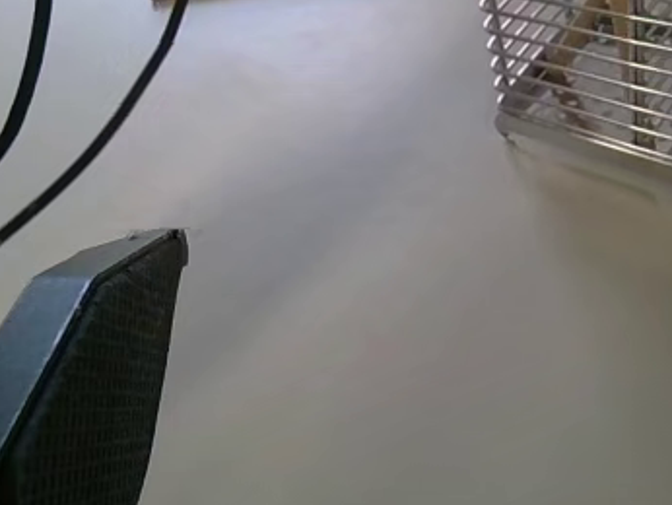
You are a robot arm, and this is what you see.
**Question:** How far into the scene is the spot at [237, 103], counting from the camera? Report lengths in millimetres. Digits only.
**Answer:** 421

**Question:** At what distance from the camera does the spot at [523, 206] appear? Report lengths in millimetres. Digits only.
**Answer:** 319

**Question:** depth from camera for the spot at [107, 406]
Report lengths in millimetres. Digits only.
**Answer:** 75

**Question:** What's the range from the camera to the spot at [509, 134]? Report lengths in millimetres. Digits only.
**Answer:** 348

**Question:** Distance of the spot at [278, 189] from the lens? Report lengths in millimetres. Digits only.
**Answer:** 367

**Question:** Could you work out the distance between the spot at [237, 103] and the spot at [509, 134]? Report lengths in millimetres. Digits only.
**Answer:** 155

